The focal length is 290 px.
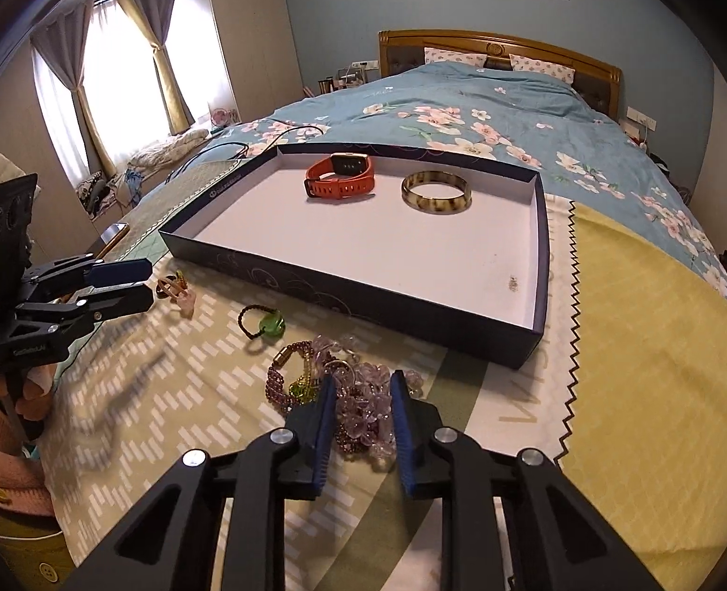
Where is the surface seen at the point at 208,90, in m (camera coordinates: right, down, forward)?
(-1.387, -1.887, 1.838)

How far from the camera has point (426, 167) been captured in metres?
0.259

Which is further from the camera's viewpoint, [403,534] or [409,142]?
[409,142]

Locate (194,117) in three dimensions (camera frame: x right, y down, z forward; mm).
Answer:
(-1514, -1647, 1916)

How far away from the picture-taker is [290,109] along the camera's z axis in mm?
1076

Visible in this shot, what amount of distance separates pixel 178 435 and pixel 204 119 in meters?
2.880

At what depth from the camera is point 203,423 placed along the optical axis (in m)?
0.125

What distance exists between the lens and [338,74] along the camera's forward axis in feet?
6.724

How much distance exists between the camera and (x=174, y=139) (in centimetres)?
167.5

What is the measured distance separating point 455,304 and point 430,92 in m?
0.998

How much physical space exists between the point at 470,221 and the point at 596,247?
11.5 centimetres

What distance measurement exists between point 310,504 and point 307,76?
3194mm

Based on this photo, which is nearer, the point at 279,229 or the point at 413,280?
the point at 413,280

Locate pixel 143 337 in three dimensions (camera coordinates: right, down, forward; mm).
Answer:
(-168, 29, 171)

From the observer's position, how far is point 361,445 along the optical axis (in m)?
0.113

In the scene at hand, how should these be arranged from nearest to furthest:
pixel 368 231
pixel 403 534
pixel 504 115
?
pixel 403 534 → pixel 368 231 → pixel 504 115

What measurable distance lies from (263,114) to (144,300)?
2.712 metres

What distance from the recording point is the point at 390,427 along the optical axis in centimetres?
11.6

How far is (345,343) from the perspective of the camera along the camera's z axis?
0.151 metres

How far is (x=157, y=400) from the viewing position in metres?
0.136

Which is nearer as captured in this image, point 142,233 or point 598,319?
point 598,319

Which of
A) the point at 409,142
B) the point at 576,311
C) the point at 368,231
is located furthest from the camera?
the point at 409,142

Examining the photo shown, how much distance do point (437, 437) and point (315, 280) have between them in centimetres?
10.3
